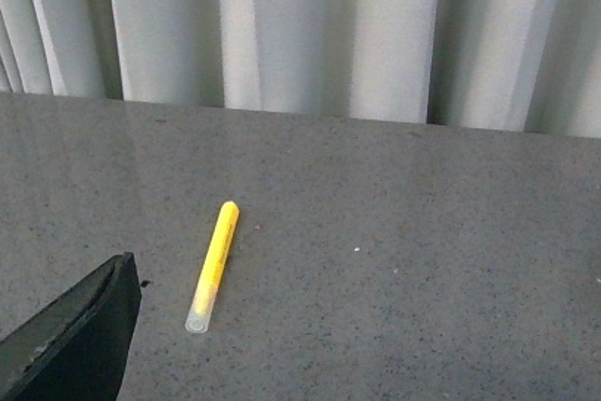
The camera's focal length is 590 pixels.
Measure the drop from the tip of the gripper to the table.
0.244 meters
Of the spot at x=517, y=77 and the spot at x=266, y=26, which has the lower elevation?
The spot at x=517, y=77
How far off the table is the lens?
0.315 meters
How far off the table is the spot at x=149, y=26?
0.094 meters
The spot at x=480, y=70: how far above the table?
0.071 meters
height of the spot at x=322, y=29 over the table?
0.096 meters
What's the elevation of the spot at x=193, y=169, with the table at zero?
0.000 meters
